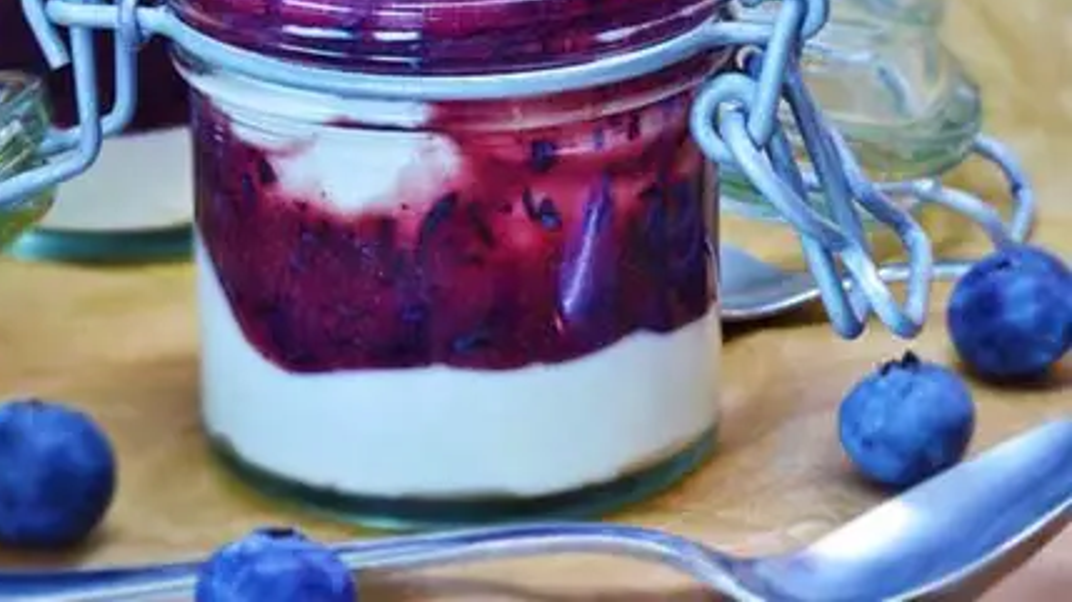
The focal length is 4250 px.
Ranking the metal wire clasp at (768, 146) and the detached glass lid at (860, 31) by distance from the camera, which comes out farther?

detached glass lid

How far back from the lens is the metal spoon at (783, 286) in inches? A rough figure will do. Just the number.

20

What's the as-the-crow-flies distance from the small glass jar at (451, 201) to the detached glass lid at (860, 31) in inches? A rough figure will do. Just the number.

5

